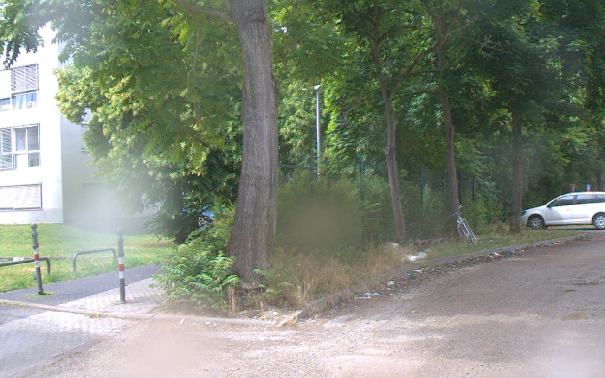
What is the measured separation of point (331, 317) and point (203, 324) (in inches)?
63.2

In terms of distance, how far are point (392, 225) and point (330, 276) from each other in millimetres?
6825

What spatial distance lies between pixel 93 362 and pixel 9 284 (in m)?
6.58

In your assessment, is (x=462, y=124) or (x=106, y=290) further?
(x=462, y=124)

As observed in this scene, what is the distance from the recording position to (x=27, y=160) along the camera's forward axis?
135ft

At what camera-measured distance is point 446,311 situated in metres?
9.72

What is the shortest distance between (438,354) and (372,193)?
931 cm

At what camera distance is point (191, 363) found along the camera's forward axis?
7.17 meters

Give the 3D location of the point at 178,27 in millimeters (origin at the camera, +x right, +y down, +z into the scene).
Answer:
(-1815, -2263, 11023)

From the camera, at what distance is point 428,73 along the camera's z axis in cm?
1896

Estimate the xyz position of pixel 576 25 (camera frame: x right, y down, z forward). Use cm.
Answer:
(722, -411, 1976)

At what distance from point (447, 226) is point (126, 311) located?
15.2 meters

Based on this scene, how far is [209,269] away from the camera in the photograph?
31.4 feet

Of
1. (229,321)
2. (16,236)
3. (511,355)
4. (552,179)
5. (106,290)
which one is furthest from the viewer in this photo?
(552,179)

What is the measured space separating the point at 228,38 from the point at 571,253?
10253 mm

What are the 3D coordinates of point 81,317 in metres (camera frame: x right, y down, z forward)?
(-2.92, 1.62, 9.89)

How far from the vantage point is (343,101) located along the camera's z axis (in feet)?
57.6

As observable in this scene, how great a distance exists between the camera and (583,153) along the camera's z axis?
37.6 m

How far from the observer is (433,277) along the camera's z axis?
13.2 meters

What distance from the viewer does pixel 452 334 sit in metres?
8.21

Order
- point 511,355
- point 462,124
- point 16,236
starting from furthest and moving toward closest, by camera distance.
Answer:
point 16,236 → point 462,124 → point 511,355

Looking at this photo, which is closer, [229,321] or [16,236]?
[229,321]

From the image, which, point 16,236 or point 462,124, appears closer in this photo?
point 462,124
